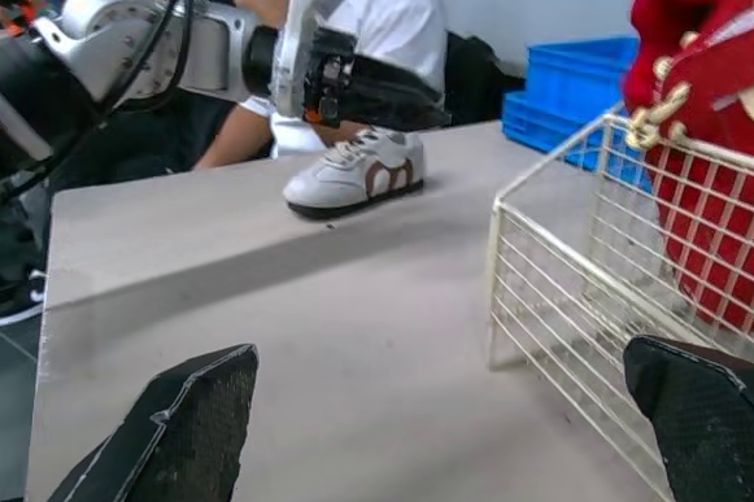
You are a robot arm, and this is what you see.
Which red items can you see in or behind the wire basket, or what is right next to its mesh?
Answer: A pair of red shoes or a similar red item with gold-coloured details is up against the wire basket's mesh.
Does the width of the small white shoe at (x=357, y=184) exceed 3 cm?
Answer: yes
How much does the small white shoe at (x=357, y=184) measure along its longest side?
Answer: 15.1 cm
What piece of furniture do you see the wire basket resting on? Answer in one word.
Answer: Table
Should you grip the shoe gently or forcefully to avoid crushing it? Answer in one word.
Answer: Gently
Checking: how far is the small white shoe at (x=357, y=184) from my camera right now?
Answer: 49.2 cm
